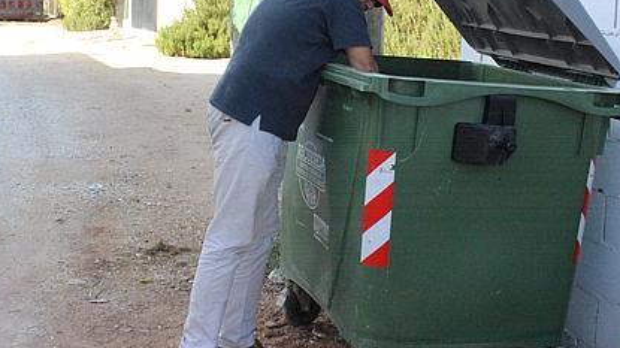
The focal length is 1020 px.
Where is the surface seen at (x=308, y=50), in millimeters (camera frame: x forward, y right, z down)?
(3915, -6, -475)

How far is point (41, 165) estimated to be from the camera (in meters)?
8.73

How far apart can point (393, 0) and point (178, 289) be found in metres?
5.74

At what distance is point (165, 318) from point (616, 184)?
2.24m

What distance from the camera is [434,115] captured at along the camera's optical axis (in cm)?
361

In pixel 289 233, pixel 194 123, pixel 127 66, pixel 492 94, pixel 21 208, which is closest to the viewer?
pixel 492 94

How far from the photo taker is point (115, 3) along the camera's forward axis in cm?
2963

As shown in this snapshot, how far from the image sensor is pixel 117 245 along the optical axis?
6.34m

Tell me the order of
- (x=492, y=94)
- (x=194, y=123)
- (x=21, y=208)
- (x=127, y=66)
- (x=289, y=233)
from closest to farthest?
(x=492, y=94) → (x=289, y=233) → (x=21, y=208) → (x=194, y=123) → (x=127, y=66)

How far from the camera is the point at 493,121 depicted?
367 cm

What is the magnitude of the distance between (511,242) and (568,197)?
0.92 ft

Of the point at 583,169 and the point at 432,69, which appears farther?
the point at 432,69

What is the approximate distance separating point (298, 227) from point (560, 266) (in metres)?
1.16

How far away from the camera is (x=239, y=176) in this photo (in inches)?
159

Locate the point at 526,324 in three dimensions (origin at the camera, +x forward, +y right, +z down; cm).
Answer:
(400, 84, 58)

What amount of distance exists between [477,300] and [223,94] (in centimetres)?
126

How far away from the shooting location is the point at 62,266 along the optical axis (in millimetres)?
5897

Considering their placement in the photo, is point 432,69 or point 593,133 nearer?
point 593,133

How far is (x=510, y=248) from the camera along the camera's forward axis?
387cm

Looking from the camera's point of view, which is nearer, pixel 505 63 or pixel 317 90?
pixel 317 90

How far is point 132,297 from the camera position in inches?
212

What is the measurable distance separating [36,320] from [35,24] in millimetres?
31920

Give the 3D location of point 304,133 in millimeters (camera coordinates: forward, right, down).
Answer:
(4340, -25, -171)
